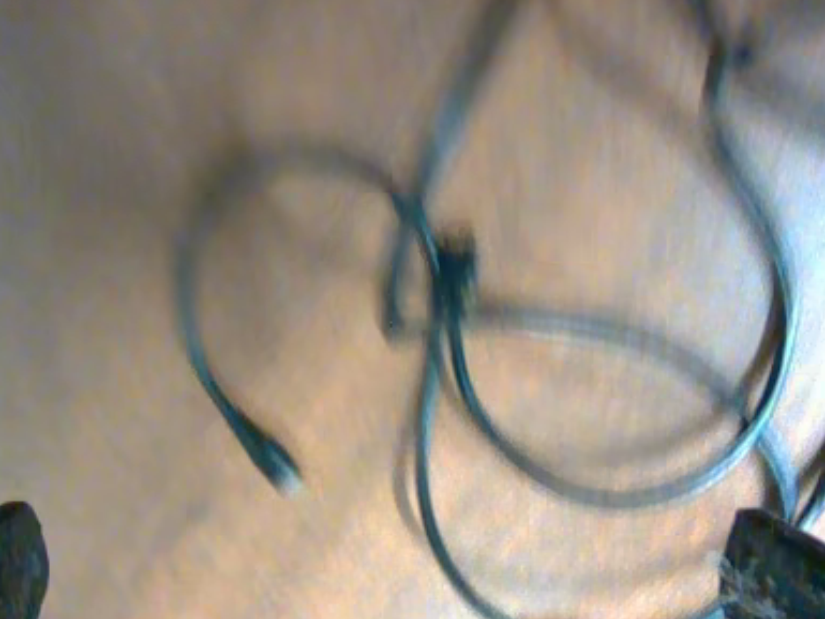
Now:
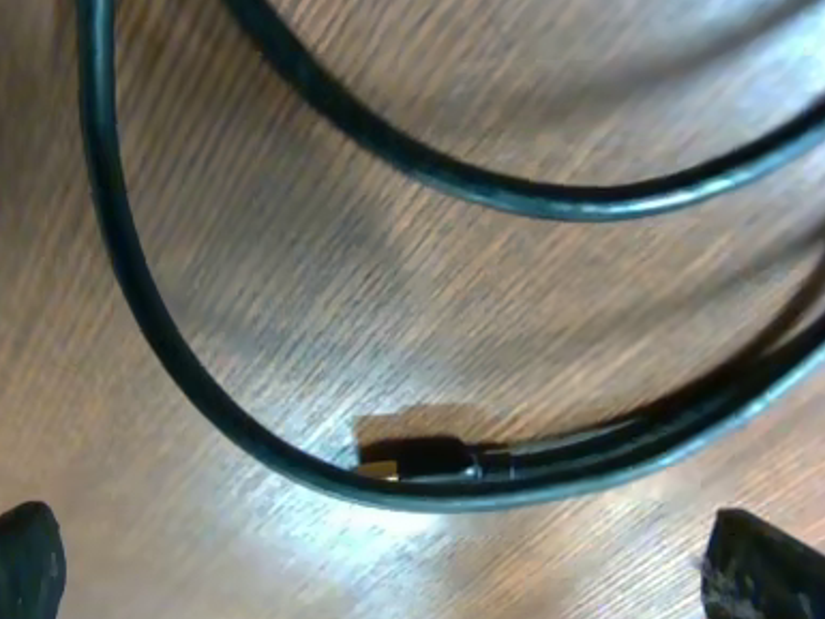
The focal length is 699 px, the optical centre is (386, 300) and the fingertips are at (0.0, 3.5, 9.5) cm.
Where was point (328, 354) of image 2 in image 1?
[507, 573]
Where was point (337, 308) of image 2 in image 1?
[511, 549]
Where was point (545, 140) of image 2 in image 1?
[604, 472]
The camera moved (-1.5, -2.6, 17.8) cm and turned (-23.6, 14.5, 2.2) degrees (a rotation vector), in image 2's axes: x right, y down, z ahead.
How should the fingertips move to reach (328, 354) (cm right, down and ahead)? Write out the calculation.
In image 1: (507, 573)
Lens distortion: small
With the camera's turn undone = (507, 573) rotated by (23.6, -14.5, -2.2) degrees = (329, 269)
Disparity in y = 269 - 354 = -85 px
Pixels from centre = 269 - 300 = -31 px
Depth = (focal length · move down - pixels from centre · move ahead) / disparity = (699 · (-2.6) - (-31) · 17.8) / (-85) = (-1817.4 - (-551.8)) / (-85) = -1265.6 / (-85) = 14.9 cm
Right of the camera = (x - centre x) · depth / focal length = (328 - 386) · 14.9 / 699 = -1.2 cm
Down from the camera = (y - centre y) · depth / focal length = (354 - 300) · 14.9 / 699 = 1.2 cm
Offset = (right, down, depth) - fingertips = (-1.2, 1.2, 14.9) - (0.0, 3.5, 9.5) = (-1.2, -2.3, 5.4) cm
Is that point where the fingertips would close? no
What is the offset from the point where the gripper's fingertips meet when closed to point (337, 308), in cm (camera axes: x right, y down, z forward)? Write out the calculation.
In image 1: (511, 549)
Lens distortion: too large to triangulate
Estimated depth ≈ 15.1 cm
Right of the camera = (x - centre x) · depth / focal length = (337 - 386) · 15.1 / 699 = -1.1 cm
Down from the camera = (y - centre y) · depth / focal length = (308 - 300) · 15.1 / 699 = 0.2 cm
Offset = (right, down, depth) - fingertips = (-1.1, 0.2, 15.1) - (0.0, 3.5, 9.5) = (-1.1, -3.3, 5.6) cm
Is that point where the fingertips would close? no
